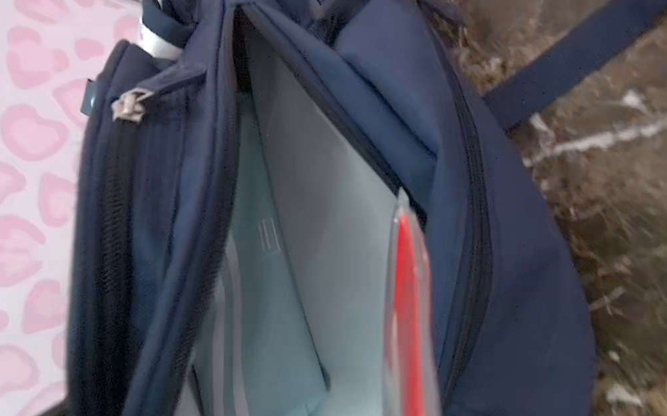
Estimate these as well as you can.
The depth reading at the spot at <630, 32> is 18.1 centimetres.
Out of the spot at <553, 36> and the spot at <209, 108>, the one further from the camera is the spot at <553, 36>.
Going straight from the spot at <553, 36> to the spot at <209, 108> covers 16.8 centimetres.
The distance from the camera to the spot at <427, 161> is 16.3 centimetres.
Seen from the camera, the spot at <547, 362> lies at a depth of 15.6 centimetres.
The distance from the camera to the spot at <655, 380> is 15.8 centimetres.
